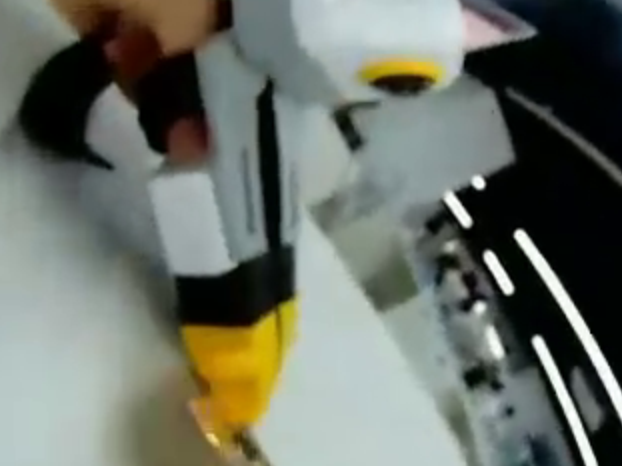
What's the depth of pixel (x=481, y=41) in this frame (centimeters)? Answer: The camera is 55.5 cm from pixel (x=481, y=41).
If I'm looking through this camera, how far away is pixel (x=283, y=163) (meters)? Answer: Maybe 0.155 m.
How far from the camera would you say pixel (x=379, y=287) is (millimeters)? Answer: That's 3303 mm.
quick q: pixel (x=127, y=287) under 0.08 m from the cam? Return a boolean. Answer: False
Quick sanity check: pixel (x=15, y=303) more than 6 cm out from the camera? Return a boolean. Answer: True
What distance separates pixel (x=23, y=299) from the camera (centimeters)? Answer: Maybe 9.1 cm.
